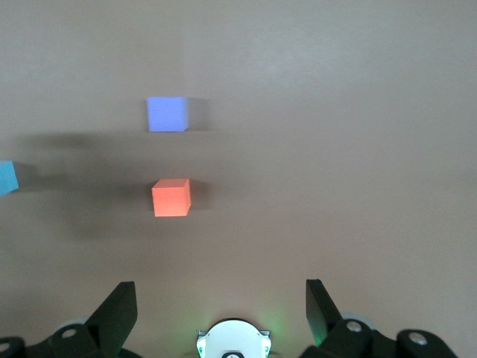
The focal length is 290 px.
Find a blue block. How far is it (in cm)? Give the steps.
Location: (168, 112)
Edge pixels: (167, 97), (167, 131)
Span in the image = 131 − 97 = 34 px
True span ≈ 6.1 cm
Depth = focal length × true span / span in the image = 290 × 6.1 / 34 = 52.0 cm
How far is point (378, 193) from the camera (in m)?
0.628
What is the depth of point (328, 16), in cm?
52.3
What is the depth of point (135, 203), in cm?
63.1
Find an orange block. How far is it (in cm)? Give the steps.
Location: (171, 193)
Edge pixels: (170, 179), (172, 216)
Span in the image = √((172 − 170)² + (216 − 179)²) = 37 px
True span ≈ 7.7 cm
Depth = focal length × true span / span in the image = 290 × 7.7 / 37 = 60.4 cm
